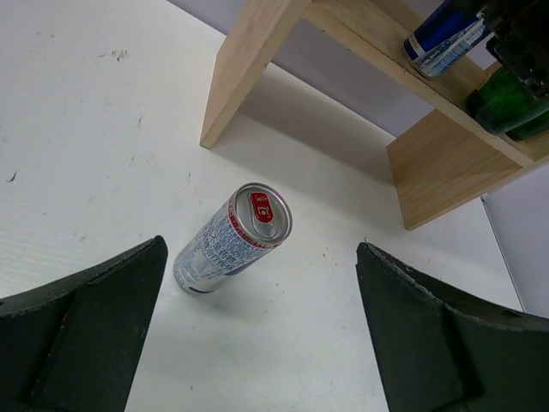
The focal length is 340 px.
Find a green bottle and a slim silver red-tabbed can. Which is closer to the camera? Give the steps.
Green bottle: at (502, 105), depth ≈ 35.9 cm
Slim silver red-tabbed can: at (250, 225), depth ≈ 23.9 cm
Compare the depths: 23.9 < 35.9
Closer: slim silver red-tabbed can
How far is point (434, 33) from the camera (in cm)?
32.3
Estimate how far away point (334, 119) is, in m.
0.630
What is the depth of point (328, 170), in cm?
54.7
